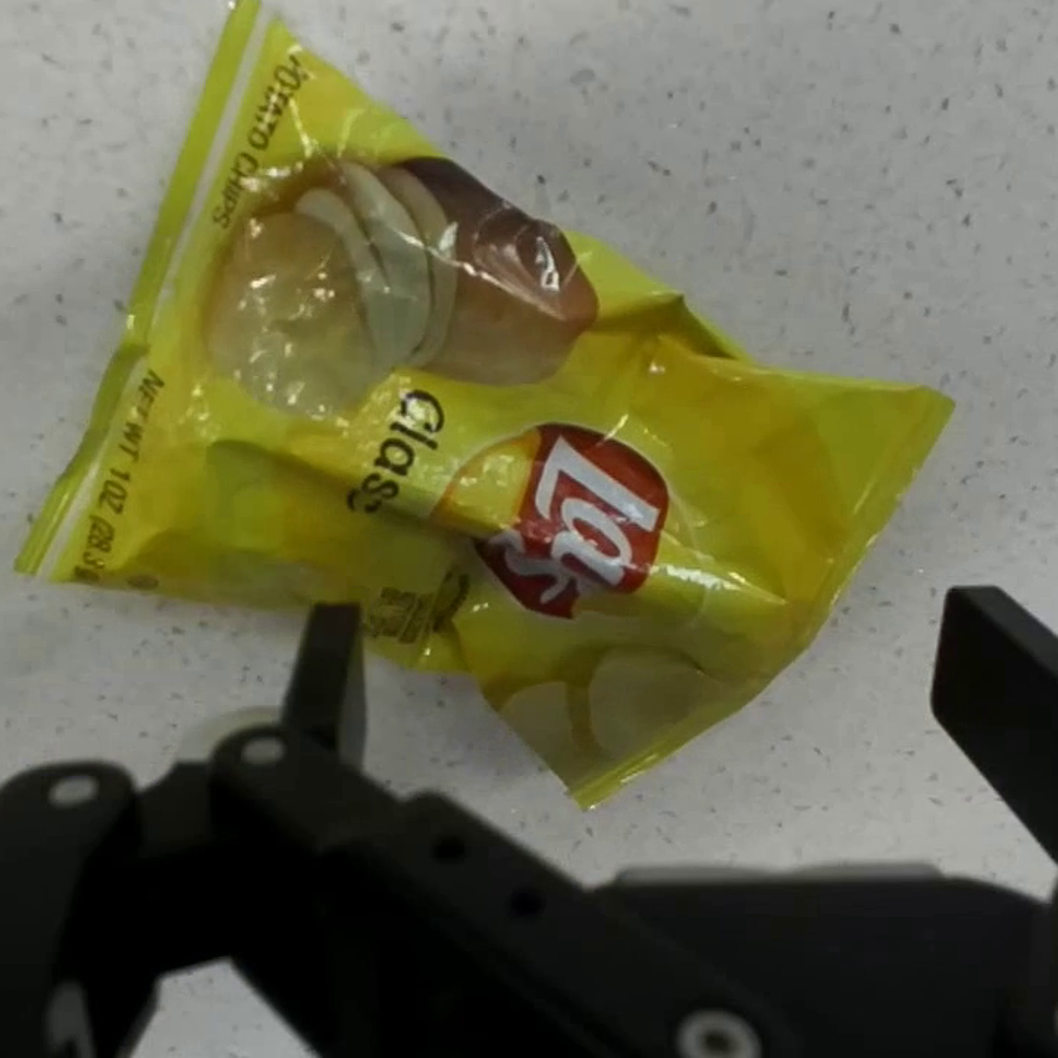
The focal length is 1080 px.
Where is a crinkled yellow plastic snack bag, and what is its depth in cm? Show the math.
Position in the image: (431, 428)
Edge pixels: (137, 284), (789, 660)
Apparent size = sqrt((789 - 137)^2 + (660 - 284)^2) = 753 px
Real size: about 15.5 cm
Distance from the camera = focal length * real size / apparent size = 1080 * 15.5 / 753 = 22.2 cm
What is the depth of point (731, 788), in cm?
29.1
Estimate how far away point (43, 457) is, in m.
0.239
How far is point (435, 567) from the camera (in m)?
0.226
